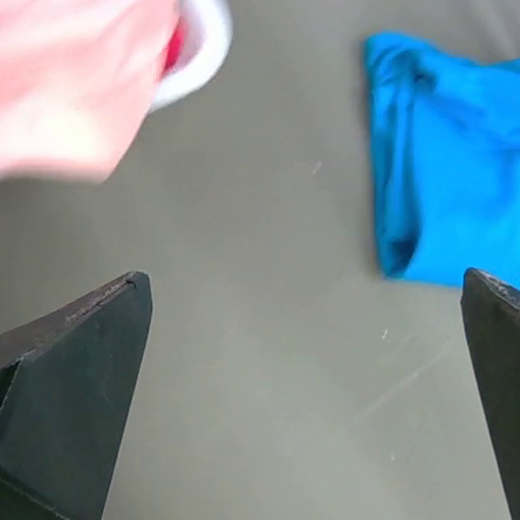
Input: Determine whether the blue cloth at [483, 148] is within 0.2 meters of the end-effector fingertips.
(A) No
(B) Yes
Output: (A) No
